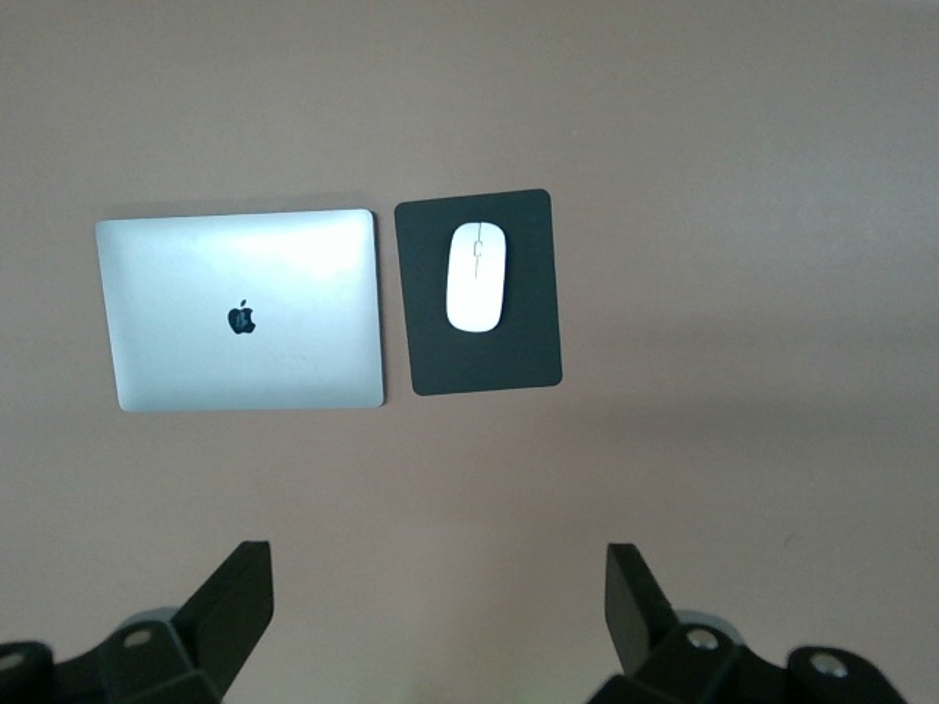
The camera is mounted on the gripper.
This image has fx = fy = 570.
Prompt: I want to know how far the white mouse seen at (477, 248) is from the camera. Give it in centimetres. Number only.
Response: 58.2

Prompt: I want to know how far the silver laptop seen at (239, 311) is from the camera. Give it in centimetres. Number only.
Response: 61.9

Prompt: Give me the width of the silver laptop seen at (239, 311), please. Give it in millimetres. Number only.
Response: 210

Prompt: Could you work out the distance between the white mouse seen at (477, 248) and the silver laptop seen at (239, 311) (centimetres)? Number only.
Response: 26.9

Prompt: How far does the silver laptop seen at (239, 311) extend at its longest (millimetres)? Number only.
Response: 307

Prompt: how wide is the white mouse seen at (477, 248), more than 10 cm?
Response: no

